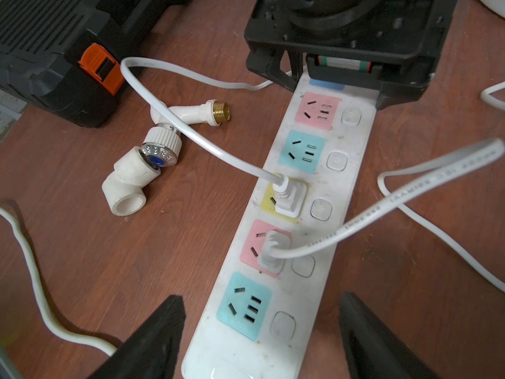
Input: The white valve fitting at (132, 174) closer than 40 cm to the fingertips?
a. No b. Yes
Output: b
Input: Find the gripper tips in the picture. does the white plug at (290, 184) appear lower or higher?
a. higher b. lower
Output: a
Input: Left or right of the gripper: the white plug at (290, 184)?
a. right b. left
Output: a
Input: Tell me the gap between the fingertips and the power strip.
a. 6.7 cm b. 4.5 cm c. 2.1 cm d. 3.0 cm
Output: a
